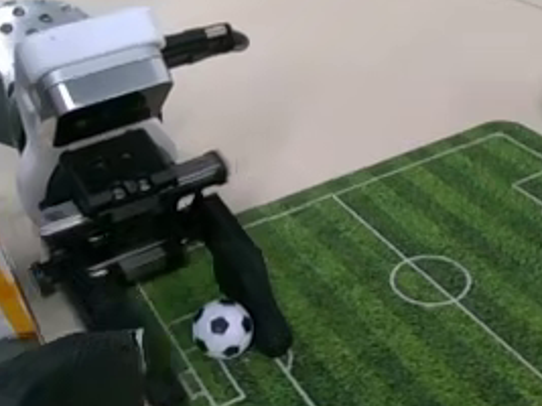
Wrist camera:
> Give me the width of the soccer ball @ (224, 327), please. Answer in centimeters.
Probably around 2.3 cm.
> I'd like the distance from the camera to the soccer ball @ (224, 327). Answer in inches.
Approximately 12.3 in.
